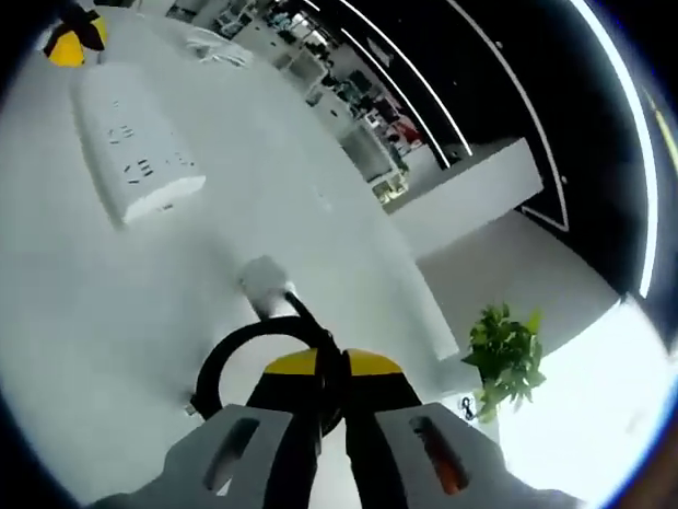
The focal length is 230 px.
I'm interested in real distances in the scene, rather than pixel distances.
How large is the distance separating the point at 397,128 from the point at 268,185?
5.170 metres

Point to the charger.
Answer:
[265, 282]

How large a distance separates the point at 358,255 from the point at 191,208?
351 mm

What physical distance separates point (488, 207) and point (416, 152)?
9.531 feet

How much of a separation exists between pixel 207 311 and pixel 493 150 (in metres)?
3.102

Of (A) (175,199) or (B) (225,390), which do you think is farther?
(A) (175,199)

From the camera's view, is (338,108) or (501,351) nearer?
(501,351)

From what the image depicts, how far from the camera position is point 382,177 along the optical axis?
1.468 meters

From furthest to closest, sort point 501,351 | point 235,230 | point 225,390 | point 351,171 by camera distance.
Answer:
point 351,171 > point 501,351 > point 235,230 > point 225,390

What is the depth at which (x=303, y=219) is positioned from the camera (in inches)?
14.42

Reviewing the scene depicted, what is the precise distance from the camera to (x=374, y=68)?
3.758 m

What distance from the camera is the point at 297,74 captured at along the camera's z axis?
1727 mm

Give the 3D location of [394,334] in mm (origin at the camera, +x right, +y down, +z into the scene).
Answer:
(117, 169, 461)

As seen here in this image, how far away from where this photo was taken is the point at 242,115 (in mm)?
343

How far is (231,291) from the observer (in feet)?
0.649

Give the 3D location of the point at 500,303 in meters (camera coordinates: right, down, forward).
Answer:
(1.765, 0.542, 2.051)

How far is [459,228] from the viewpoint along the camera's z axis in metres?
2.532

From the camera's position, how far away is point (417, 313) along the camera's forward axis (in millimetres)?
675
